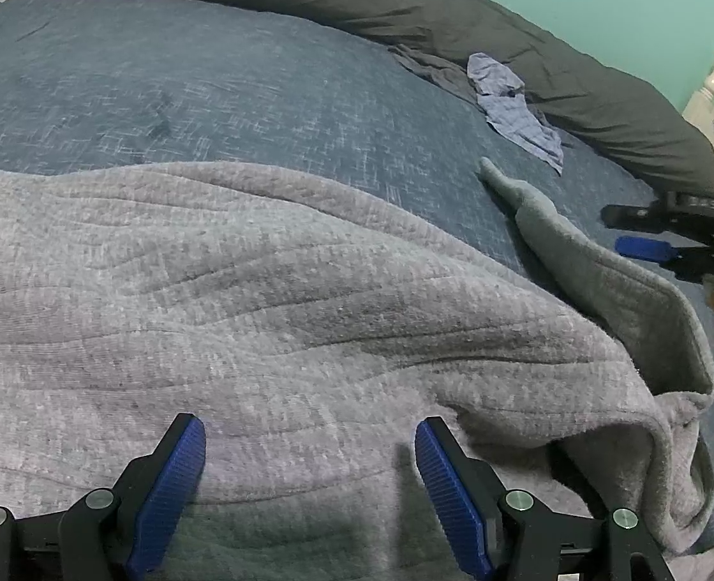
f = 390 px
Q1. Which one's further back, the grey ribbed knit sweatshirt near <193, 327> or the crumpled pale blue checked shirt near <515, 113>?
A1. Farther: the crumpled pale blue checked shirt

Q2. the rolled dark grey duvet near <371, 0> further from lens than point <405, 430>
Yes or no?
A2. Yes

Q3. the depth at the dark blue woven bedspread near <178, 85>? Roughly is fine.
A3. The dark blue woven bedspread near <178, 85> sits about 29 cm away.

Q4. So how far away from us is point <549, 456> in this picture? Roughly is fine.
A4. Estimated at 17 cm.

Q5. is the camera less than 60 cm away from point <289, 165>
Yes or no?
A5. Yes

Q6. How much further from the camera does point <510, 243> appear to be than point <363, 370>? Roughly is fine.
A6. It's 17 cm farther away.

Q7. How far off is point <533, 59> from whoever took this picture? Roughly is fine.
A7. Its depth is about 63 cm.

